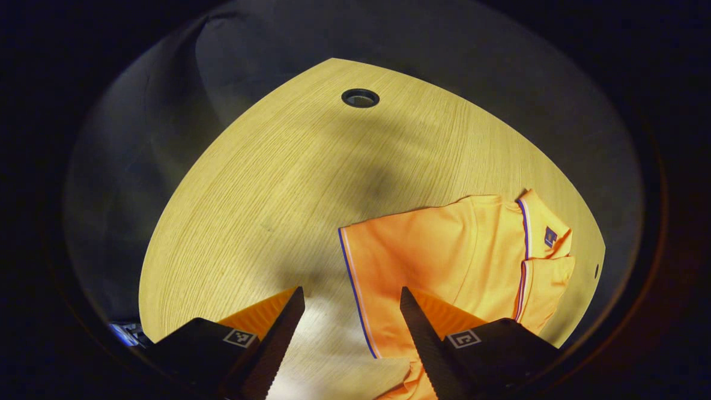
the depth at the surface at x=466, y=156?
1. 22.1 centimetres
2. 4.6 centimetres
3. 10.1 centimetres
1
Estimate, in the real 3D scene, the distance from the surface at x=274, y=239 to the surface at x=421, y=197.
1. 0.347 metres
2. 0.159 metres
2
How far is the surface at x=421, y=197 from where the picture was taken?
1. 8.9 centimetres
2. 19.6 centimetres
2
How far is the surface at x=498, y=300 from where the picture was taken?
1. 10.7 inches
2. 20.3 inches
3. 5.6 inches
3
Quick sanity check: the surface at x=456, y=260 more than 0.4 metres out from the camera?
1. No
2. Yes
1
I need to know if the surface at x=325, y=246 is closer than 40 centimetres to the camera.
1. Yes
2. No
1
